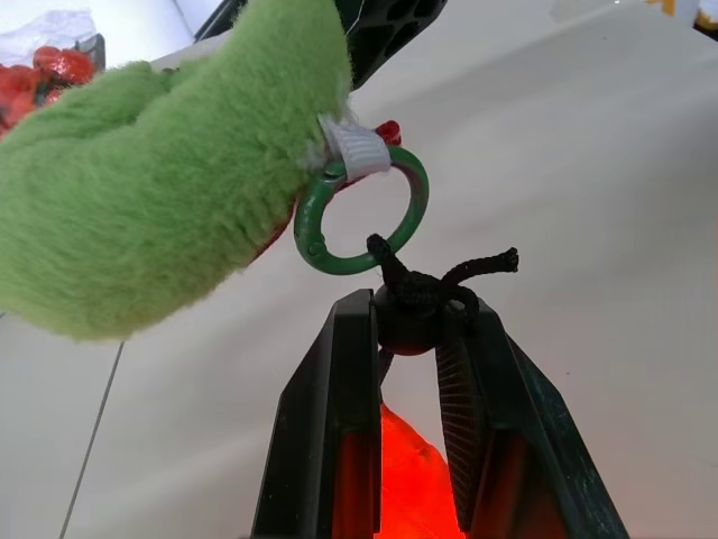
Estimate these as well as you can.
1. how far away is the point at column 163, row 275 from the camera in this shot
The depth is 6.4 cm.
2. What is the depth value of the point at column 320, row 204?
I'd say 7.5 cm.
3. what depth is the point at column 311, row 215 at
Roughly 7.5 cm from the viewpoint.
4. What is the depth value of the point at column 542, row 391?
Roughly 6.7 cm from the viewpoint.
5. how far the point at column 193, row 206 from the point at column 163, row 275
Best guess: 1.1 cm.
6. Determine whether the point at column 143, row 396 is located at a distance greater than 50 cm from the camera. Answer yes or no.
no
